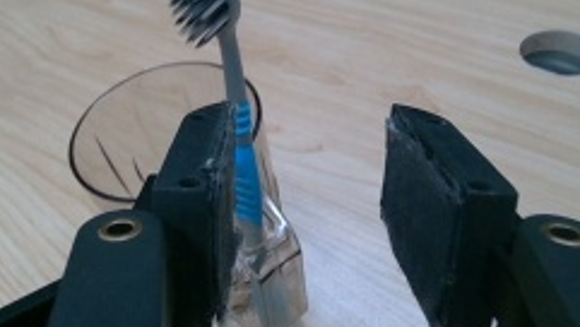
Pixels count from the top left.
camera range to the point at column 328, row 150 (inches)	12.6
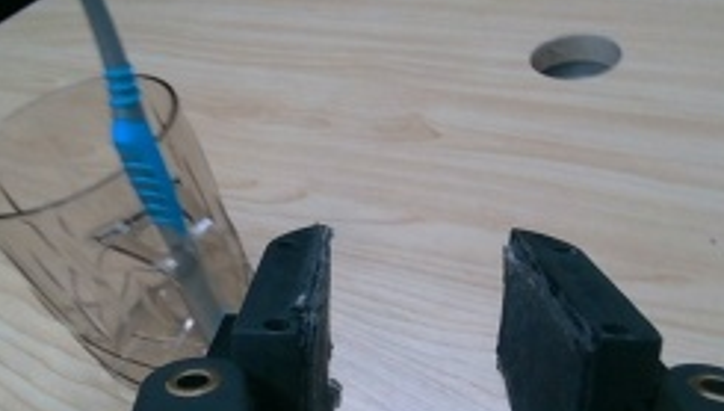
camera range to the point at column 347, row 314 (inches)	10.3
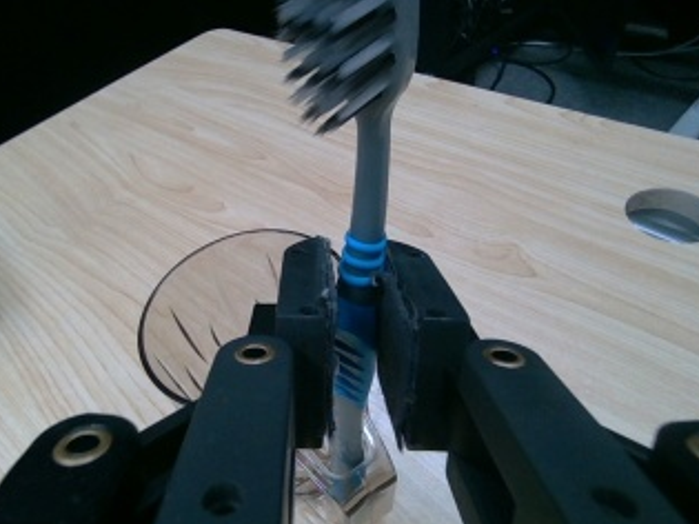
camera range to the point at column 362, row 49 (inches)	2.8
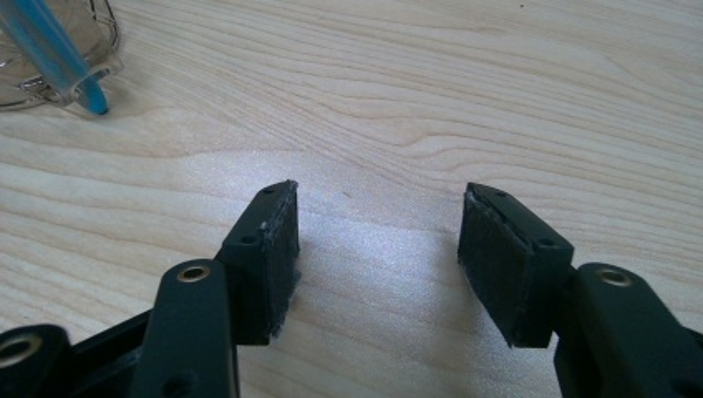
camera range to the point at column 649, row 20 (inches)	6.6
